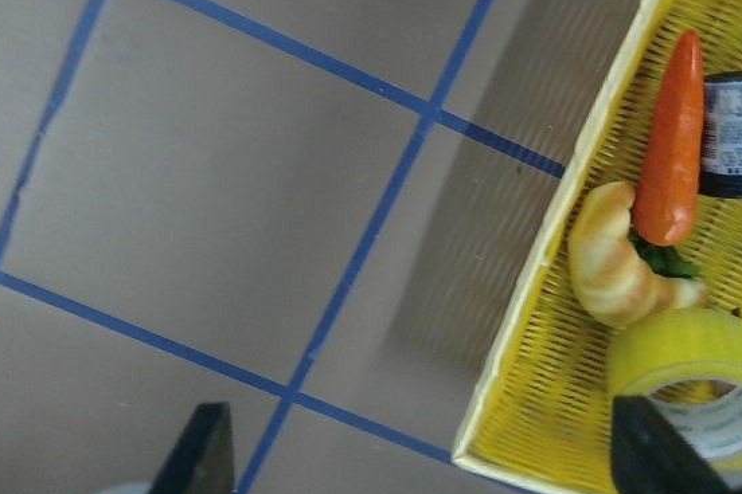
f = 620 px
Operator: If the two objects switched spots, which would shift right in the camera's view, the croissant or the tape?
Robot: the croissant
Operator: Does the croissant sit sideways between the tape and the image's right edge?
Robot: no
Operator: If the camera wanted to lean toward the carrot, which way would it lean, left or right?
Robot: right
